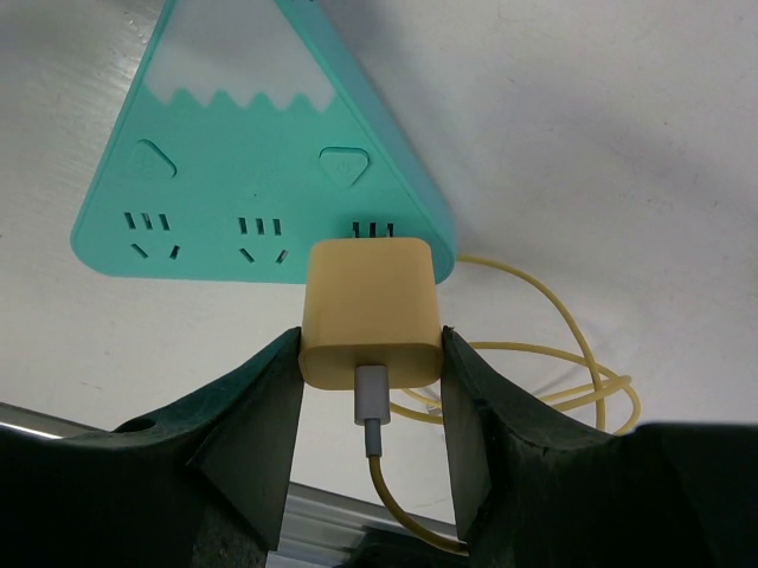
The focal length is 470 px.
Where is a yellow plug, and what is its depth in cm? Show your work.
Position in the image: (372, 312)
Edge pixels: (304, 316), (438, 311)
Span in pixels = sqrt((438 - 304)**2 + (316 - 311)**2) = 134 px
Actual span ~ 4.0 cm
Depth = focal length * actual span / span in pixels = 470 * 4.0 / 134 = 14.0 cm
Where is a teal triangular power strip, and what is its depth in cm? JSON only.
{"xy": [256, 148], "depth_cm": 15.0}
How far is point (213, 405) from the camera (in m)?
0.085
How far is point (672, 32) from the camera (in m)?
0.172
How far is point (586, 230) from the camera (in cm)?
21.3
